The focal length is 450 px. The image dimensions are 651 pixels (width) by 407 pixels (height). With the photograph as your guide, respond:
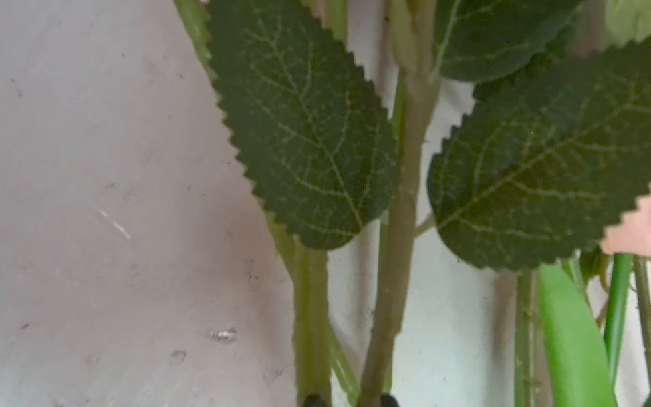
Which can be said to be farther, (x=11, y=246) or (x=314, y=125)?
(x=11, y=246)

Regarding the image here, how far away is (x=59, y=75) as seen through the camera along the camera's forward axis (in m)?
0.110

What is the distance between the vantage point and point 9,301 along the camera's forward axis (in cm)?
11.0

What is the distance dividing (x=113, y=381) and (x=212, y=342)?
25 millimetres

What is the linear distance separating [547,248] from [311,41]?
2.09 inches

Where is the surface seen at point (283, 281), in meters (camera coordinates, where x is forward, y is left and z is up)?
(0.130, 0.012, -0.020)

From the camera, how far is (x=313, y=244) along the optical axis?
0.084 metres

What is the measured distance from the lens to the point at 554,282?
0.116 metres

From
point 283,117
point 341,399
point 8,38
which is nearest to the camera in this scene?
point 283,117

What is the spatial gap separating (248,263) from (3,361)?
58 millimetres

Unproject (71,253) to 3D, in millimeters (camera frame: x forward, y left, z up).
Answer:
(113, 61, -11)

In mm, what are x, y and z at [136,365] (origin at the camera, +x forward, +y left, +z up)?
(119, 47, -38)

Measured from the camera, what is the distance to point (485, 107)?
7.9cm

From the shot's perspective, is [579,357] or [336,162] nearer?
[336,162]

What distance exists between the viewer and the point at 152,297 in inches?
4.70

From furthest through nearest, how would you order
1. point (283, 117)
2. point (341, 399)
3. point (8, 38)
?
1. point (341, 399)
2. point (8, 38)
3. point (283, 117)

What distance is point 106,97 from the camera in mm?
113

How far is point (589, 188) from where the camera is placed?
7.3 centimetres

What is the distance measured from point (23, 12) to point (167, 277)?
6.9cm

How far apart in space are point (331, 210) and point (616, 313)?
110 mm

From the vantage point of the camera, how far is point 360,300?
0.137 metres

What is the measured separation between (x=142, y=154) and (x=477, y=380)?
124mm

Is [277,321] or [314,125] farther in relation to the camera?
[277,321]
